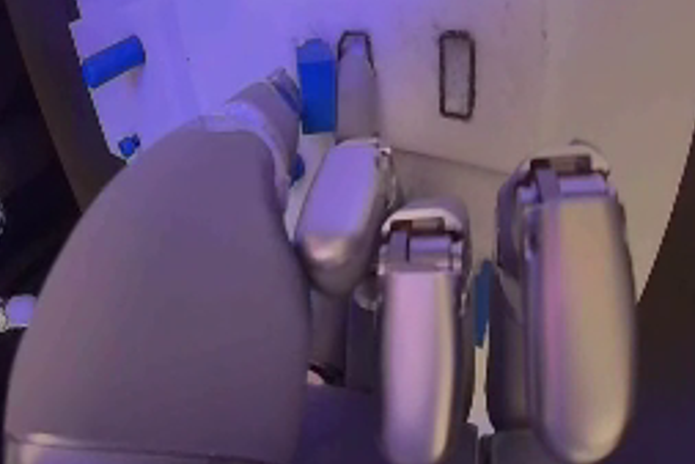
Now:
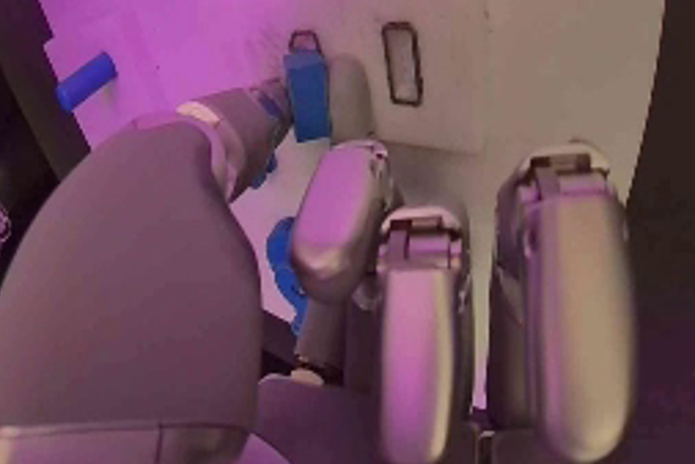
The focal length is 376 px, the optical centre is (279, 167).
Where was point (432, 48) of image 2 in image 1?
[489, 62]
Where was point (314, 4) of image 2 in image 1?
[370, 5]
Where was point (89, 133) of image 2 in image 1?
[104, 119]
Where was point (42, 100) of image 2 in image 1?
[57, 84]
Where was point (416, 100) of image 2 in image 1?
[466, 114]
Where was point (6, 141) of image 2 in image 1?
[14, 125]
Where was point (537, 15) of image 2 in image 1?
[591, 39]
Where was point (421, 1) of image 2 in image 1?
[482, 13]
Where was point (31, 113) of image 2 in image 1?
[45, 97]
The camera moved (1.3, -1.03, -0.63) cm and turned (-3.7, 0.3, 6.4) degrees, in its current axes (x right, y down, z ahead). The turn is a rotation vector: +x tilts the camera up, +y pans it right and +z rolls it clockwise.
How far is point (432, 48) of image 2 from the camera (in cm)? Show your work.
Match in image 1: (489, 62)
Lens distortion: too large to triangulate
Depth ≈ 10.8 cm
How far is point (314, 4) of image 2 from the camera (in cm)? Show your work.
Match in image 1: (370, 5)
Lens distortion: too large to triangulate
Depth ≈ 12.4 cm
